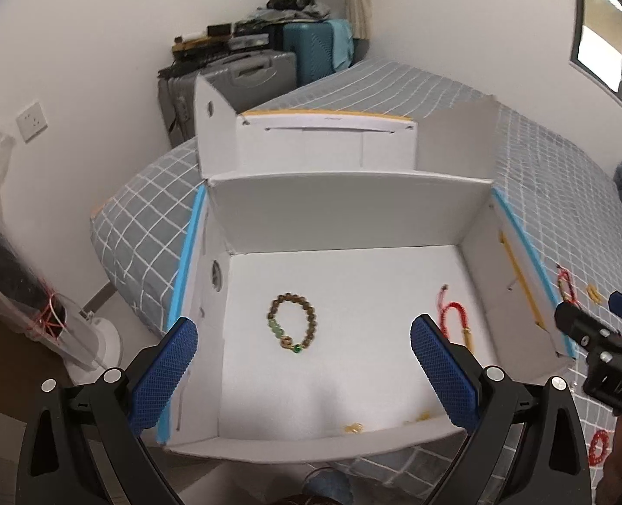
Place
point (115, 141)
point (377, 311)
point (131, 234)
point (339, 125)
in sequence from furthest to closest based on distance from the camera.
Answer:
point (115, 141), point (339, 125), point (131, 234), point (377, 311)

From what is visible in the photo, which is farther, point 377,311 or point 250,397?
point 377,311

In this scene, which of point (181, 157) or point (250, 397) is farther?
point (181, 157)

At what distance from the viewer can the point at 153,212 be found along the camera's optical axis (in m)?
0.37

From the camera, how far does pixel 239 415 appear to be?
0.720ft

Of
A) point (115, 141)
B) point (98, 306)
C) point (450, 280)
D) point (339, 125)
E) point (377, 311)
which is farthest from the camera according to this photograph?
point (98, 306)

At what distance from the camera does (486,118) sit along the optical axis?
0.855 ft

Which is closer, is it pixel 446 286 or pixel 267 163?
pixel 446 286

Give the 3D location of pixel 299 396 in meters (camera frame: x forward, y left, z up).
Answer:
(0.235, 0.010, -0.142)

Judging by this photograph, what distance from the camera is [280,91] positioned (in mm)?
807

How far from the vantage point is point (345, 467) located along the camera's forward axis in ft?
0.71

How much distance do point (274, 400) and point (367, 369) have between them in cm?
10.0

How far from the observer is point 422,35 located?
83.2cm

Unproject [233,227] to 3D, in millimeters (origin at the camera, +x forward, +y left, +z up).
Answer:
(293, 88, 28)

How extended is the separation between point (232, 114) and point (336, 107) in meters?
0.42

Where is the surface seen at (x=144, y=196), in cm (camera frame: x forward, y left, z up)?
(39.4, 29.1, 9.8)

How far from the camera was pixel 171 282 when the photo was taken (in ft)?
1.01

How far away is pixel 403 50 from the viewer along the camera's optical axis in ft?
3.09

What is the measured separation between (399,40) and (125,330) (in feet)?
5.64

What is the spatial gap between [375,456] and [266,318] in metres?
0.19

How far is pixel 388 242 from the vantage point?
0.34m

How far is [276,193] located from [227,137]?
17.0 centimetres

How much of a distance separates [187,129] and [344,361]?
759 mm
